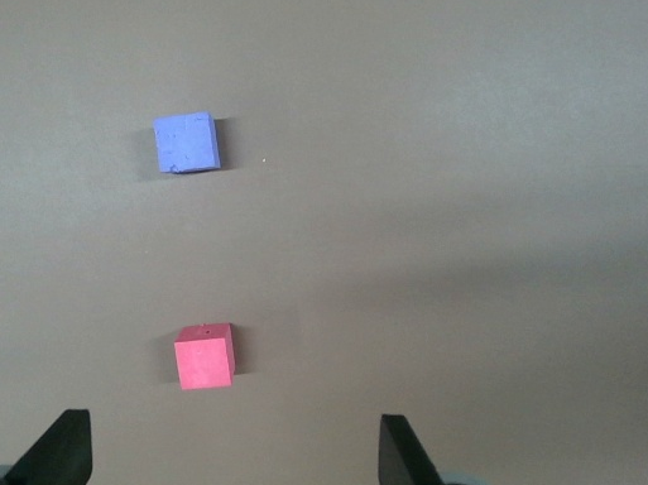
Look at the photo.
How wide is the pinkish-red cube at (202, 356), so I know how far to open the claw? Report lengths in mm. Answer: Approximately 68 mm.
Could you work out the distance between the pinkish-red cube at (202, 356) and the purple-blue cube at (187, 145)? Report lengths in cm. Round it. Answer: They're about 24 cm apart.
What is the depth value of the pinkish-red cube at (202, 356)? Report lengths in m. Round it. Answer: Its depth is about 0.57 m.
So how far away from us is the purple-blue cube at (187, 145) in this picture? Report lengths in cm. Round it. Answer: Roughly 53 cm.
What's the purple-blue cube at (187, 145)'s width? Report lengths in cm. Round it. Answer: My estimate is 7 cm.
